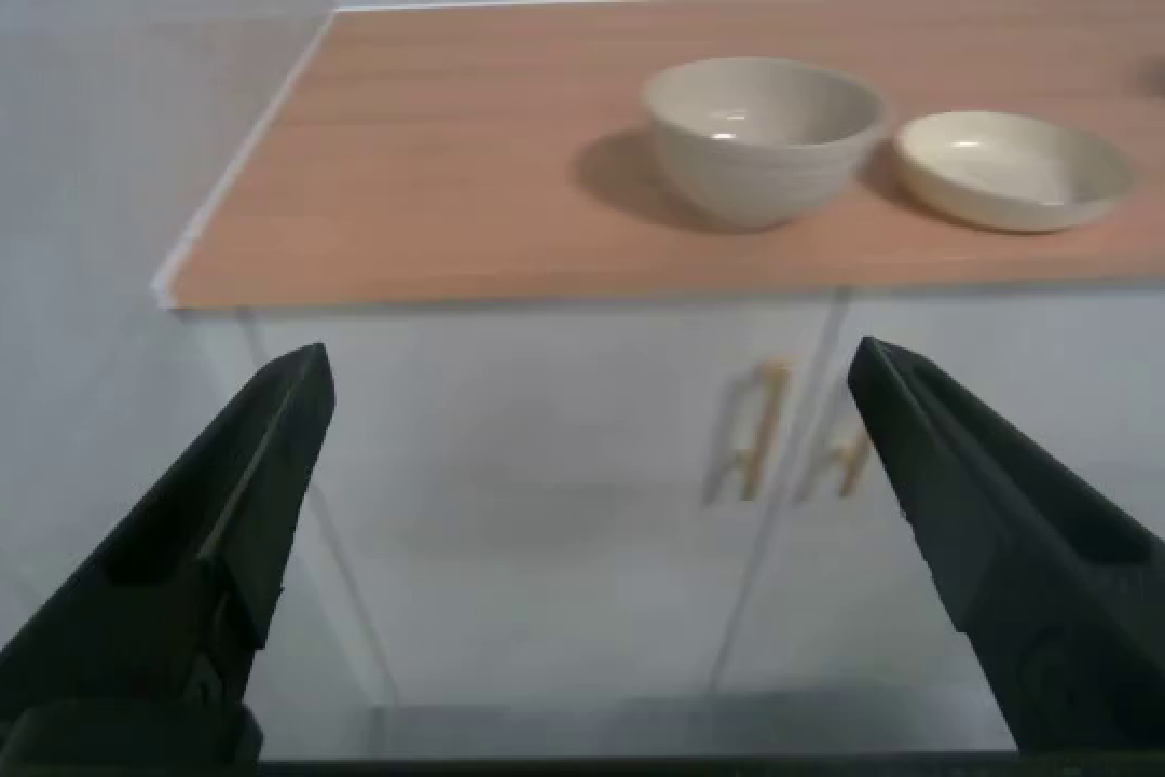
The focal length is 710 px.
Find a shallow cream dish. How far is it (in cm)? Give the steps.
Position in the image: (1012, 167)
Edge pixels: (901, 163), (1128, 183)
Size in the image = sqrt((1128 - 901)**2 + (183 - 163)**2) = 228 px
True size ~ 14.9 cm
Distance from the camera = focal length * true size / size in the image = 710 * 14.9 / 228 = 46.4 cm
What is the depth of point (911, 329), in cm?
44.3
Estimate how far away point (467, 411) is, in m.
0.471
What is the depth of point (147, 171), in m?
0.330
